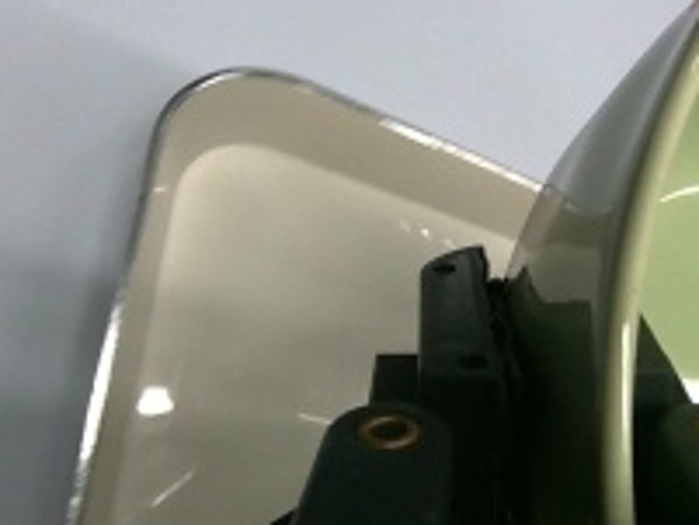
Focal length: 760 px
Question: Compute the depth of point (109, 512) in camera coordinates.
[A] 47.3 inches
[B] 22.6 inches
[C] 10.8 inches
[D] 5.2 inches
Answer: [D]

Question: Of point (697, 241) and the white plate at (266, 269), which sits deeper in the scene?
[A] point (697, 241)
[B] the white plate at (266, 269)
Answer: [B]

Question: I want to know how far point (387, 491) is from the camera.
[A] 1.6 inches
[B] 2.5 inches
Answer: [B]

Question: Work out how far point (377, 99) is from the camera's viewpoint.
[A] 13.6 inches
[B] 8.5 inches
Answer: [B]

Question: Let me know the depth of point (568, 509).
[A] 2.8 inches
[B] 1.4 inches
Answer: [A]

